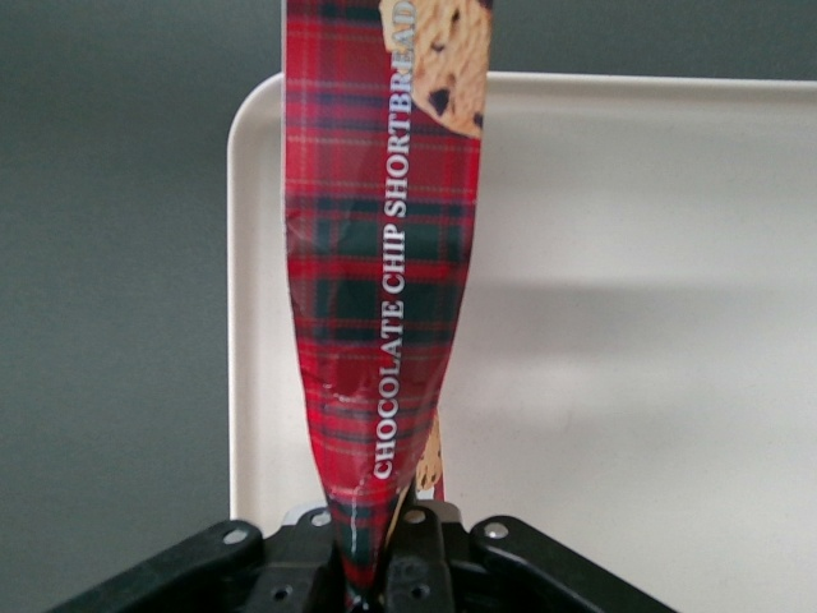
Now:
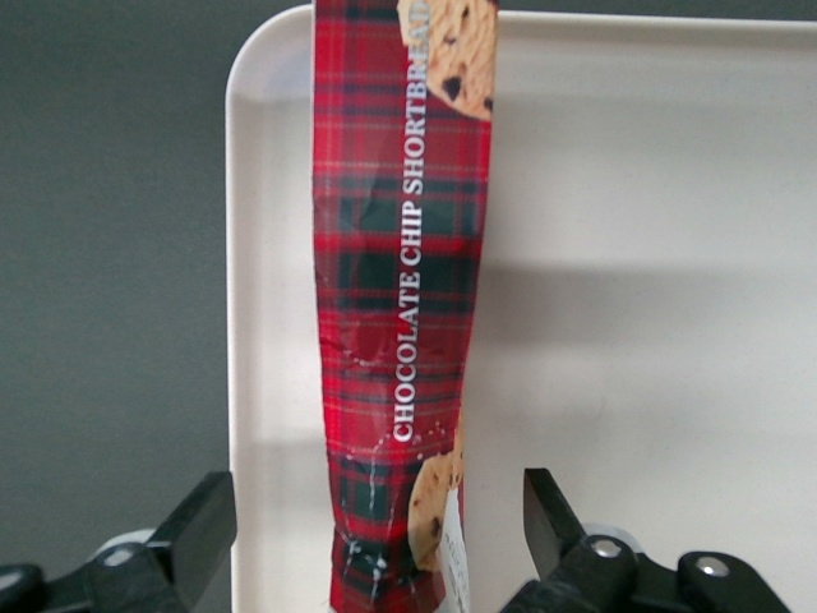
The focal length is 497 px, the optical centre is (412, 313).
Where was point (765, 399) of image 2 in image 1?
[713, 410]
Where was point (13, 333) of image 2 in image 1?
[35, 359]
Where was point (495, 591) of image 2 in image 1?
hidden
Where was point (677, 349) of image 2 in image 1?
[633, 366]
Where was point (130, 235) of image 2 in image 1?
[142, 270]
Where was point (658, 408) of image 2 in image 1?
[617, 419]
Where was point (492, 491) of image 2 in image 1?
[469, 497]
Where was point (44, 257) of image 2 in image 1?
[64, 290]
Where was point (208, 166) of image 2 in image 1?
[212, 208]
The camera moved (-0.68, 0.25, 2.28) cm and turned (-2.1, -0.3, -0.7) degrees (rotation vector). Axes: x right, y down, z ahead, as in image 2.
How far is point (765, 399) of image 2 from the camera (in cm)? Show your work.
Same point in image 1: (713, 410)
Lens distortion: small
With the camera's turn undone = (713, 410) rotated by (2.1, 0.3, 0.7) degrees = (713, 395)
Shift in x = 713 − 765 = -52 px
Pixels from centre = 713 − 412 = 301 px
Depth = (focal length × move right − pixels from centre × move ahead) ÷ shift = (497 × (-0.68) − 301 × 2.28) ÷ (-52) = (-337.96 − 686.28) ÷ (-52) = -1024.24 ÷ (-52) = 19.7 cm
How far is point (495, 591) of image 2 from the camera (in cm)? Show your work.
Same point in image 1: hidden, so can't triangulate
Estimated depth ≈ 21.0 cm
